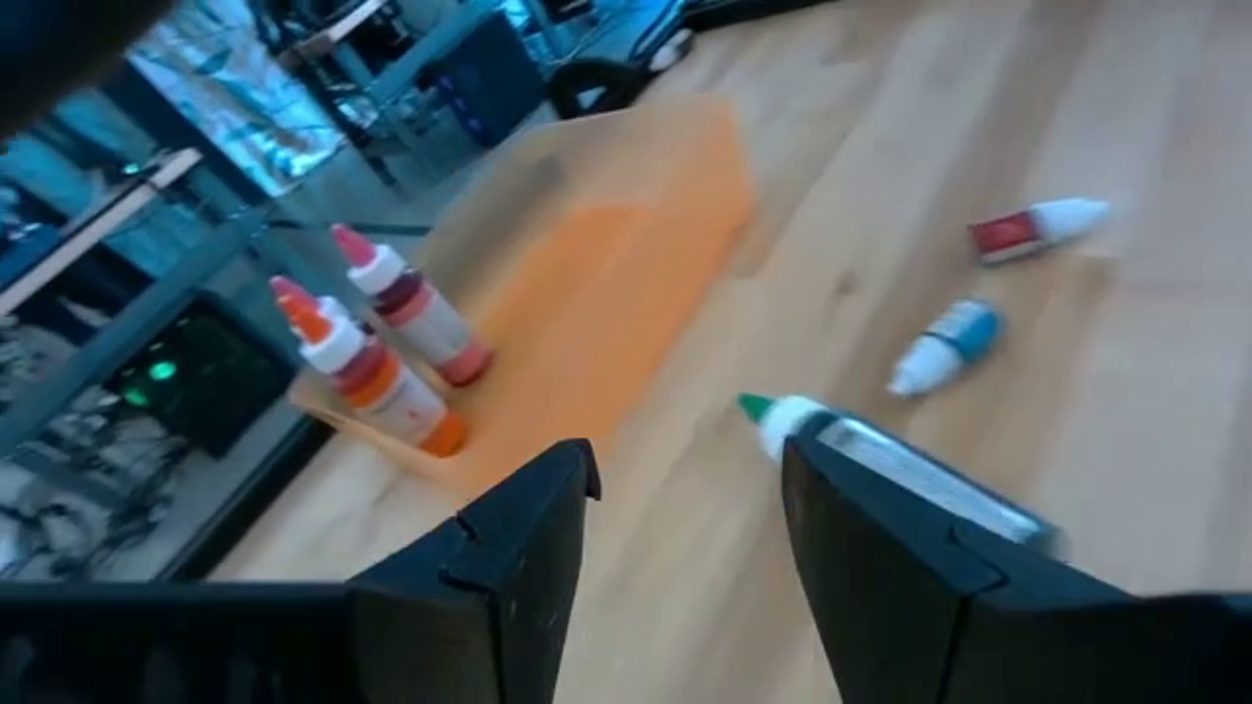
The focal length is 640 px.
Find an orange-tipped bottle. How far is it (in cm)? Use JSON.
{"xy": [398, 403], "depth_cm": 32.8}
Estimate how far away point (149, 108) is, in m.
3.43
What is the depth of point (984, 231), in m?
0.26
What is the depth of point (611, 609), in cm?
24.8
